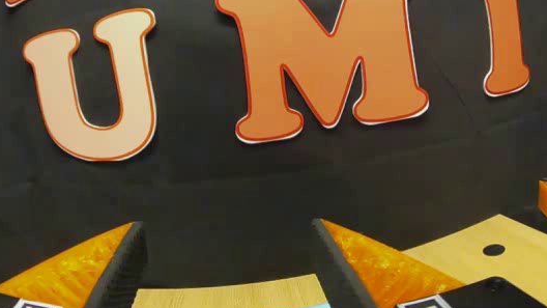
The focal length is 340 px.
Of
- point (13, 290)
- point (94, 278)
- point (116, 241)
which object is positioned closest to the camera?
point (13, 290)

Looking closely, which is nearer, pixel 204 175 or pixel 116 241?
pixel 116 241

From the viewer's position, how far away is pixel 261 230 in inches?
25.69

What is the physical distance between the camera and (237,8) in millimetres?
515

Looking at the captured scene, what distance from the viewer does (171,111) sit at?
1.854ft

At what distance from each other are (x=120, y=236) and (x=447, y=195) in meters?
0.71

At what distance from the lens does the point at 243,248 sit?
2.186 ft

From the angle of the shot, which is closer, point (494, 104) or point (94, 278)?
point (94, 278)

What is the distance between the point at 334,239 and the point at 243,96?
1.500 feet

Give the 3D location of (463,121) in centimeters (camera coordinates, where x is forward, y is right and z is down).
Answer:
(59.8, 39.2, -5.5)

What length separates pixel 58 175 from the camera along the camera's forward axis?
1.903ft

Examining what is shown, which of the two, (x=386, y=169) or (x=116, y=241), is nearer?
(x=116, y=241)

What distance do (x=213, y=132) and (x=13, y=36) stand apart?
19.55 inches

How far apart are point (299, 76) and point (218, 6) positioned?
0.655 feet

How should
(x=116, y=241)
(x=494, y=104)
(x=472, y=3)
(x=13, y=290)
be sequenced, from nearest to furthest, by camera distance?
(x=13, y=290) → (x=116, y=241) → (x=472, y=3) → (x=494, y=104)

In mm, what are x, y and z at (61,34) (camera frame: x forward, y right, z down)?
(512, -414, -253)

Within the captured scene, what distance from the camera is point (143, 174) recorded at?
595mm

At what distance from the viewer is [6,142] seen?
0.55 metres

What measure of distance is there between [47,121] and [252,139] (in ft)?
1.36

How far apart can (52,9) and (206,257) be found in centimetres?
67.2

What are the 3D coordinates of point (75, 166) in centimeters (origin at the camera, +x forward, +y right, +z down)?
(57.9, -39.1, 4.3)

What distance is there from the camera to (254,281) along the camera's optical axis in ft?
2.31

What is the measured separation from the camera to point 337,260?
124mm
